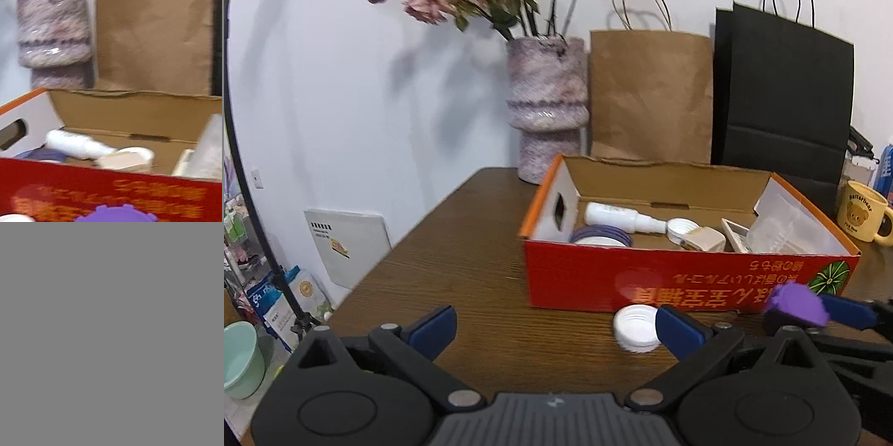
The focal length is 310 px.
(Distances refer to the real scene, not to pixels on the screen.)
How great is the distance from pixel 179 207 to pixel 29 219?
0.412 ft

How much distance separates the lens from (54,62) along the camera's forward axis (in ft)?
1.63

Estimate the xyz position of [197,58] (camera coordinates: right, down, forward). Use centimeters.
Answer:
(13.2, -8.4, 46.1)

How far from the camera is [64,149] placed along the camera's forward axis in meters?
0.38

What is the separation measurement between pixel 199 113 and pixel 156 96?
62 millimetres

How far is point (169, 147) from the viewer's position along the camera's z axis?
1.322ft

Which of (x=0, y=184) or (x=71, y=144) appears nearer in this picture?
(x=0, y=184)

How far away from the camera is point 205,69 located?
46.0 centimetres

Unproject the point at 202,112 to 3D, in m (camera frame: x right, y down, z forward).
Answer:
(0.122, 0.000, 0.401)

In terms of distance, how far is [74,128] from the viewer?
467 millimetres

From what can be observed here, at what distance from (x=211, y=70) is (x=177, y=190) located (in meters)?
0.30

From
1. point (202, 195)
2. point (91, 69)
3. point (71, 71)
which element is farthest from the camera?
point (91, 69)

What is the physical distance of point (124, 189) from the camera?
8.09 inches

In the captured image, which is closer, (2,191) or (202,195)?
(202,195)

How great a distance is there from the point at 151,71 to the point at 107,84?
0.09 metres

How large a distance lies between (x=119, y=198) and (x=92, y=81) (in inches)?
16.32

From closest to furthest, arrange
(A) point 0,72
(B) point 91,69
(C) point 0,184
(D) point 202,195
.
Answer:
(D) point 202,195, (C) point 0,184, (B) point 91,69, (A) point 0,72

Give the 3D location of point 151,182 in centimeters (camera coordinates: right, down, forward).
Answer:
(2.7, 4.7, 19.7)

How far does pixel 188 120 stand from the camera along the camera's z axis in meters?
0.41

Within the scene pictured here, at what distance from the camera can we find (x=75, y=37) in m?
0.51

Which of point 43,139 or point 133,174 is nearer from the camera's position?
point 133,174

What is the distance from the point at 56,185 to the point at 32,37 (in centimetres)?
33.6

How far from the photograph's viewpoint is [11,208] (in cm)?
24.9
